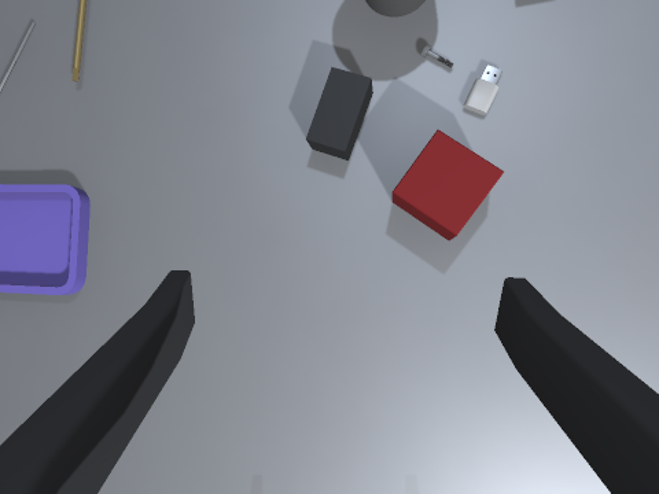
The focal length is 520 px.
As the crow flies, the tray at pixel (x=18, y=239) to the plug at pixel (x=483, y=91) is forty centimetres.
Of the tray at pixel (x=18, y=239) and the cube at pixel (x=445, y=185), the more distant from the viewpoint is the tray.
The z-distance from the camera to the spot at pixel (x=478, y=448) is thirty-nine centimetres.
